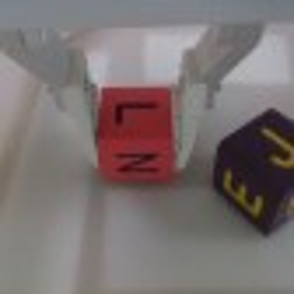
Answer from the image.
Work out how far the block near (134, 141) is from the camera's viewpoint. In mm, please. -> 161 mm
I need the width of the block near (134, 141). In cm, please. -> 3.3 cm
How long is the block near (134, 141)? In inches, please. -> 1.8 in
